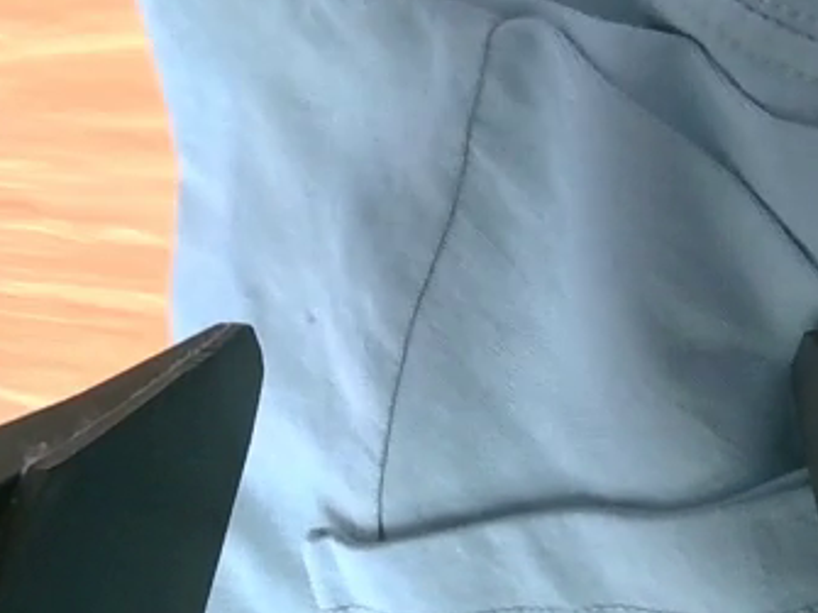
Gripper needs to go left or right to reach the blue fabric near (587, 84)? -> right
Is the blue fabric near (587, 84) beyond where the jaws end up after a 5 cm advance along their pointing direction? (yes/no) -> No.
